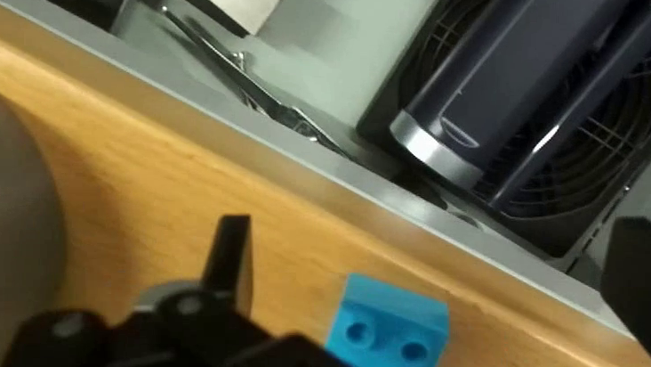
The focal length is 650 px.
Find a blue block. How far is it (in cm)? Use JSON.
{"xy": [388, 336], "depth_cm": 19.5}
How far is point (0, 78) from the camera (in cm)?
20.3
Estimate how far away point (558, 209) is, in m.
0.34
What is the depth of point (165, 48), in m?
0.34
